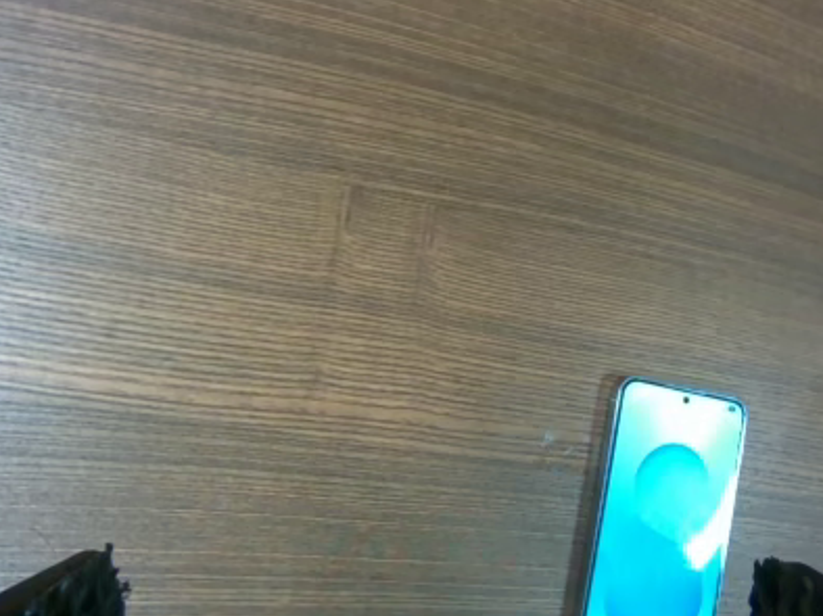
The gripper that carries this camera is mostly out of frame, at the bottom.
Compared with the jaws, the phone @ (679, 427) is off to the right.
Ignoring sideways offset, the phone is ahead of the fingertips along the gripper's pointing direction by 19 centimeters.
